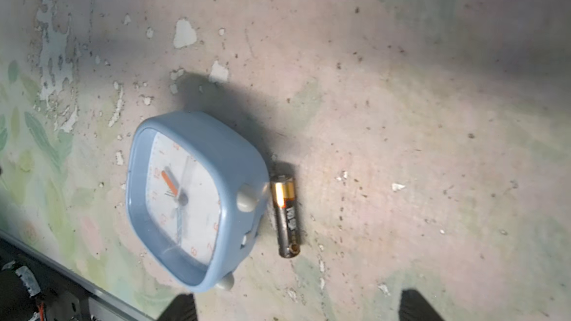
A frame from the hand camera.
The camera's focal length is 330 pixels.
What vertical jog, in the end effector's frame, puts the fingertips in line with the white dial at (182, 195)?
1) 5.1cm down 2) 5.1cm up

1) 5.1cm down

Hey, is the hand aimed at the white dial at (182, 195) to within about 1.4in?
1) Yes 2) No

2) No

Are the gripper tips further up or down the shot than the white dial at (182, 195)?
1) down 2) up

1) down

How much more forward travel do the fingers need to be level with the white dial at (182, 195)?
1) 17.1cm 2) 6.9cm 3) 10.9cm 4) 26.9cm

3) 10.9cm

